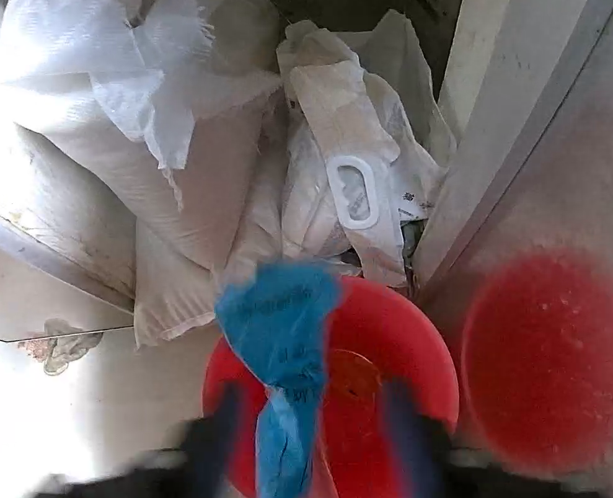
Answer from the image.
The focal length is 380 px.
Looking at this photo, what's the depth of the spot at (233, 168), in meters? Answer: 0.348 meters
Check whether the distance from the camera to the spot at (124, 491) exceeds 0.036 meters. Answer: yes
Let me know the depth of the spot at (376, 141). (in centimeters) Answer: 28.5 centimeters
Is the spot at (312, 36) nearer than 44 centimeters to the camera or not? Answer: yes
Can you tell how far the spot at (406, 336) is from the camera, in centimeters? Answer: 32.9 centimeters
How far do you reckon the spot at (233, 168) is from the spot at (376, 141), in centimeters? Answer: 13.9 centimeters
